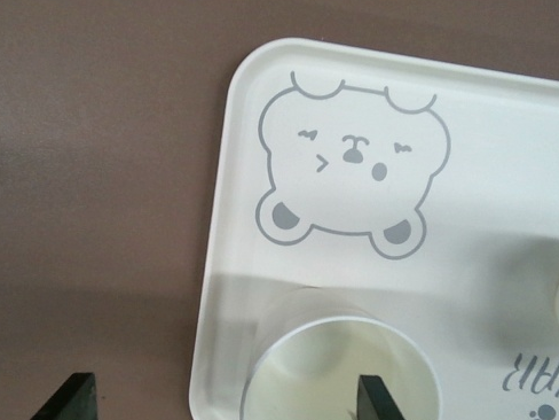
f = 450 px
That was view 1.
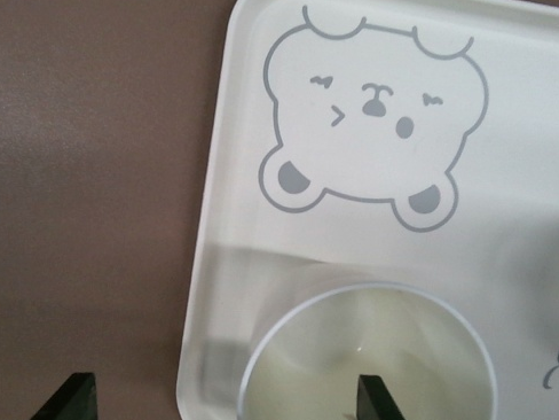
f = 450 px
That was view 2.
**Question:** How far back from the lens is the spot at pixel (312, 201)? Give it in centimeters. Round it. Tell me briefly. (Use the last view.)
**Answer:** The camera is 21 cm from the spot at pixel (312, 201).

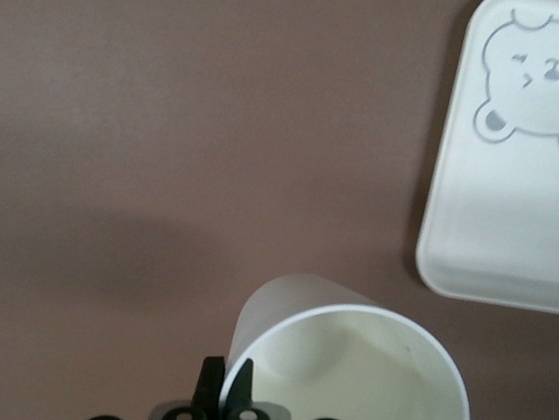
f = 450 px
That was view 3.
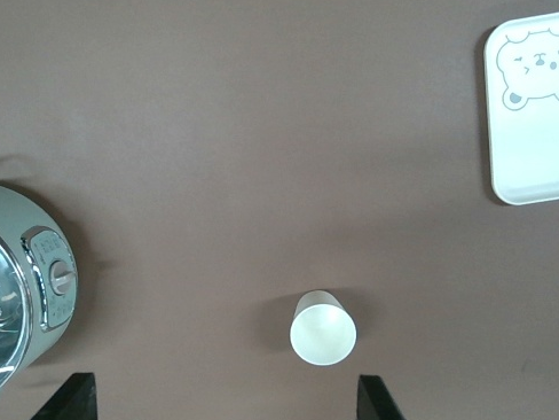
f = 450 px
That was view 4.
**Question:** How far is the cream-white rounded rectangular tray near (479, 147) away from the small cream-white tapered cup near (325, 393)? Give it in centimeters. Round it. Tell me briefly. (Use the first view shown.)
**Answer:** 16 cm or so.

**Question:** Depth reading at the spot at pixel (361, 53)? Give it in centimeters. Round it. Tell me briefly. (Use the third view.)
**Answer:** It's about 32 cm away.

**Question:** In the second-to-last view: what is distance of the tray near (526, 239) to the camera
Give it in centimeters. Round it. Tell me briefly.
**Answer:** The tray near (526, 239) sits about 35 cm away.

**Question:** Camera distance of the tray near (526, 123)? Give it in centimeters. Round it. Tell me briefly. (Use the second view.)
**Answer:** Around 21 cm.

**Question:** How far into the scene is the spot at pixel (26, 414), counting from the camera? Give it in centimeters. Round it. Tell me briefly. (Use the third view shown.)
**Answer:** Roughly 37 cm.

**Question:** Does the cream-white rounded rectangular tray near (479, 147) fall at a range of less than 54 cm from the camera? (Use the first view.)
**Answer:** Yes

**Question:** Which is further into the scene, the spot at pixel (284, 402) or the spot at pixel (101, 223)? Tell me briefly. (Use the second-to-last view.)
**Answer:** The spot at pixel (101, 223) is further away.

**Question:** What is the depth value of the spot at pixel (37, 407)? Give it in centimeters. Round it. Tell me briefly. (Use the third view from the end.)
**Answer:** Maybe 20 cm.

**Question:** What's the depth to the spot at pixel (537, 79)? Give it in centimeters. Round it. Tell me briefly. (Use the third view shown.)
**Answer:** Roughly 33 cm.

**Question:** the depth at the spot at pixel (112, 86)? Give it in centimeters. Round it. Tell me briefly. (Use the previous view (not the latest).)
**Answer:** Somewhere near 32 cm.

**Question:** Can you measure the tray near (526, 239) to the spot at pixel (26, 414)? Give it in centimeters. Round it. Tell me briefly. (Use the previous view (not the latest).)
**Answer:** About 44 cm.

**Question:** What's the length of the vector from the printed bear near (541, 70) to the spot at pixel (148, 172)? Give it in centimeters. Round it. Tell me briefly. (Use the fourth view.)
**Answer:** Around 50 cm, point to point.

